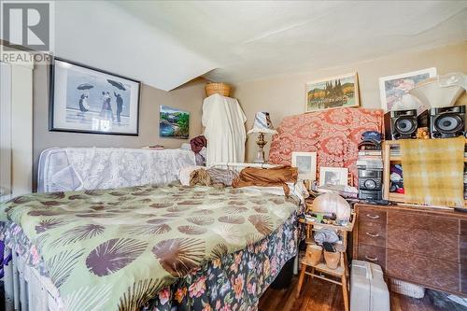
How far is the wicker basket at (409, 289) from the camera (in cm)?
171.9
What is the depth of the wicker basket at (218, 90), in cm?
293.9
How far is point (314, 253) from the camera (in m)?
1.638
